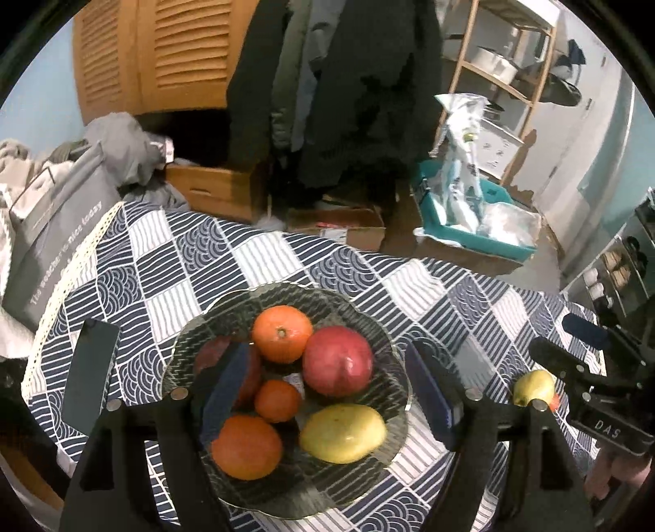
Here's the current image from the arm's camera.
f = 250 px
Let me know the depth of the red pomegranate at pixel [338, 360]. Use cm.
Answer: 21.4 centimetres.
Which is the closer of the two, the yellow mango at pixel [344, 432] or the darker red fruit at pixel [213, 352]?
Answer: The yellow mango.
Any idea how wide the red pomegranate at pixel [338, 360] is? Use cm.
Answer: 6.8 centimetres.
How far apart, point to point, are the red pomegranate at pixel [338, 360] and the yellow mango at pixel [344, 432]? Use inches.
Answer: 2.6 inches.
